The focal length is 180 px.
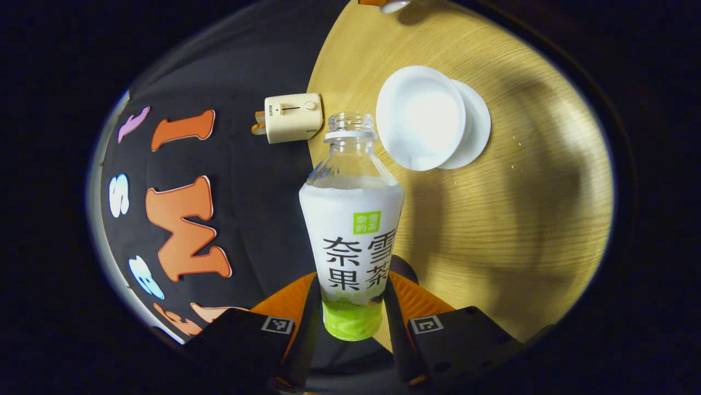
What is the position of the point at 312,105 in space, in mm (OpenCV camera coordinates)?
(-104, -298, 405)

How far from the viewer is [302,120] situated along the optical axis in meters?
0.421

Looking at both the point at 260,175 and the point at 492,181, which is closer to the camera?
the point at 492,181

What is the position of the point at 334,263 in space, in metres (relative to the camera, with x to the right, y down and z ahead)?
(-0.009, 0.037, 0.088)

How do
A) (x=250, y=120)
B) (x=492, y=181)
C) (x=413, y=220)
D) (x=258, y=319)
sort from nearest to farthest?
(x=258, y=319) < (x=492, y=181) < (x=413, y=220) < (x=250, y=120)

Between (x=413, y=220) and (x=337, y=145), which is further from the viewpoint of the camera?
(x=413, y=220)

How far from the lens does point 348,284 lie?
92mm

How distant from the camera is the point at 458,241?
0.155 metres

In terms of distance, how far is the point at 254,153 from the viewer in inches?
21.81

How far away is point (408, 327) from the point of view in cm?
6.1

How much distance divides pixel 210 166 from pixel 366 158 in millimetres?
652

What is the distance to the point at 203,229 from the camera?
434 millimetres

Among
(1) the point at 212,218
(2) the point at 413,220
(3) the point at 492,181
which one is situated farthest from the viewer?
(1) the point at 212,218

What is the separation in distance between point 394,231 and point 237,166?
2.057 feet

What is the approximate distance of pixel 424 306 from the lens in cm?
8.1

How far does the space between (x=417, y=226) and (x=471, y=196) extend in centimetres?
9.4

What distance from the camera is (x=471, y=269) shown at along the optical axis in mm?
140

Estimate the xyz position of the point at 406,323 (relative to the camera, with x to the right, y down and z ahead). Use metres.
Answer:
(0.028, 0.071, 0.066)

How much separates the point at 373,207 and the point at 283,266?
0.582 m

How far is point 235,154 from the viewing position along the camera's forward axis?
0.519m

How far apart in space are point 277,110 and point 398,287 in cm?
48.8

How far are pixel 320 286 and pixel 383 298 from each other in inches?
1.94

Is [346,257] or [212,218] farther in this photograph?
[212,218]
